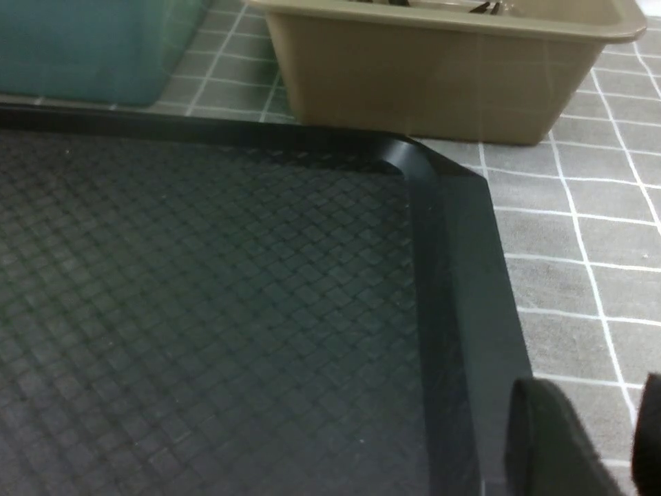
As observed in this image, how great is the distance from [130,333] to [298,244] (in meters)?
0.091

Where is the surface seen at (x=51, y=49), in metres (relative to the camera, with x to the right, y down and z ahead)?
(-0.162, -0.116, 0.381)

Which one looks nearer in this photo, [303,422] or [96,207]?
[303,422]

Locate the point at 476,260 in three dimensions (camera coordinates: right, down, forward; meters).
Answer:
(0.066, 0.005, 0.276)

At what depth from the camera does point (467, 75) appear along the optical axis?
13.98 inches

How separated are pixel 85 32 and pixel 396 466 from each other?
0.292 metres

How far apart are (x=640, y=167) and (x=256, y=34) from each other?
0.307 m

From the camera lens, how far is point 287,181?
35.7 cm

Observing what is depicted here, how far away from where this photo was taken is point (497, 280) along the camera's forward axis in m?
0.267

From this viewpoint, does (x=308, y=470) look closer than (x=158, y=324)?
Yes

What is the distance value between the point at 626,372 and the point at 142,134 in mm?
297

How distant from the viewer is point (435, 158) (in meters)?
0.352

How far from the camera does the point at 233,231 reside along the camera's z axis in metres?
0.324

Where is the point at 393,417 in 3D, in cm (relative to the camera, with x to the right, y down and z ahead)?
(2.5, 6.7, 24.3)

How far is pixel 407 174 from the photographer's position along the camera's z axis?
1.192ft

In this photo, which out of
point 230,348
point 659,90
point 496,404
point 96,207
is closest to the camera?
point 496,404

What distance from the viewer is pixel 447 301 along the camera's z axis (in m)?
0.267

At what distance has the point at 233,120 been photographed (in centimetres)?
41.3

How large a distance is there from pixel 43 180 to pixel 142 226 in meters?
0.069

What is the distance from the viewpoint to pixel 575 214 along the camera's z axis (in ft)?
1.147

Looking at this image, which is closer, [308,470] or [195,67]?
[308,470]

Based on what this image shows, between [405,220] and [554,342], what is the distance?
102 millimetres

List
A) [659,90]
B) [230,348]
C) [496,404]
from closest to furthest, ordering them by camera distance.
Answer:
1. [496,404]
2. [230,348]
3. [659,90]
